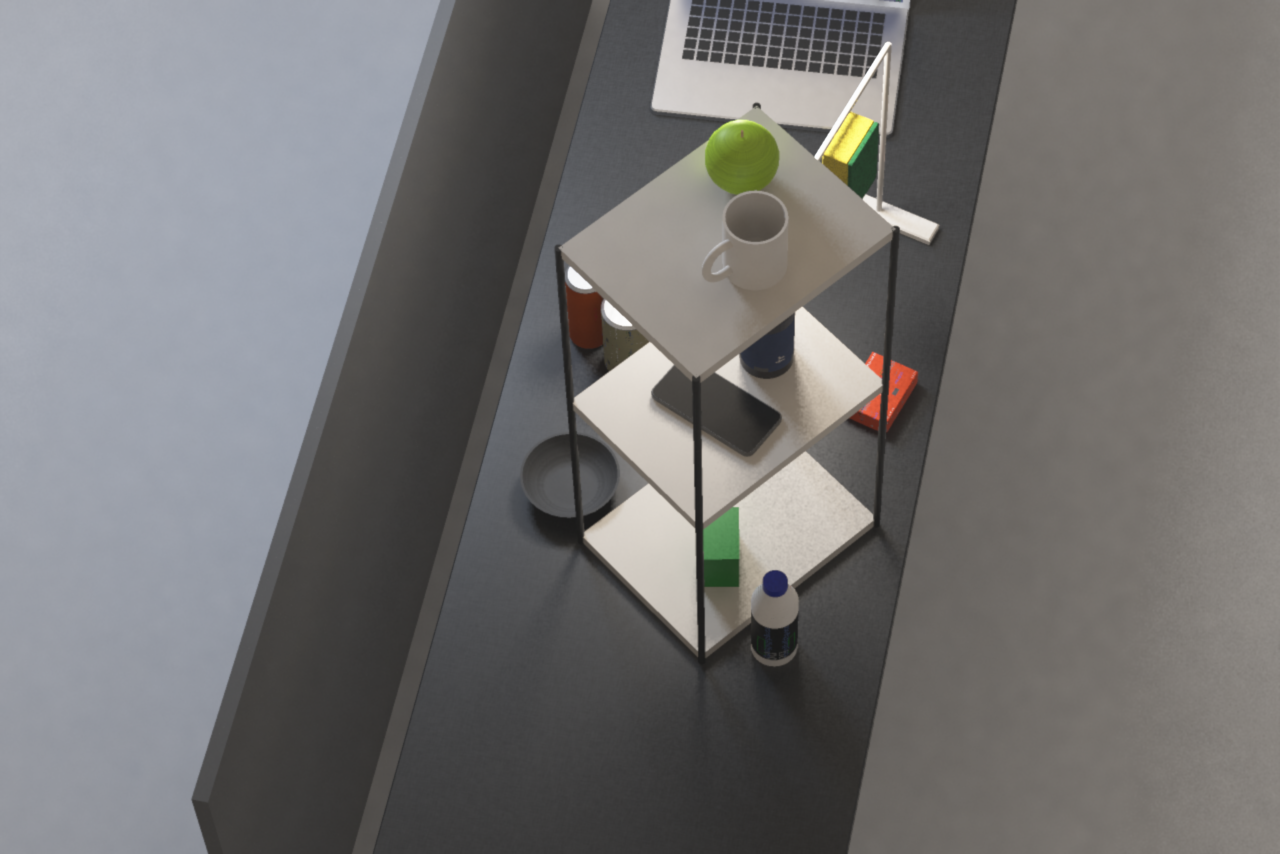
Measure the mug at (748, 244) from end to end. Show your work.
Actual span ≈ 10.3 cm
Opposite edges: (740, 287), (759, 191)
Apparent span = √((759 - 740)² + (287 - 191)²) = 98 px
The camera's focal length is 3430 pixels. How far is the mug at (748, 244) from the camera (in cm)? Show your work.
Distance = focal length × actual span / apparent span = 3430 × 10.3 / 98 = 360.5 cm
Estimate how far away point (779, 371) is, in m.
3.96
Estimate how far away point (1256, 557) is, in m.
5.03
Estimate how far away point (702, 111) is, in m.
4.57
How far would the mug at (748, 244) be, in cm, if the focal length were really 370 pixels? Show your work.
Distance = focal length × actual span / apparent span = 370 × 10.3 / 98 = 38.9 cm
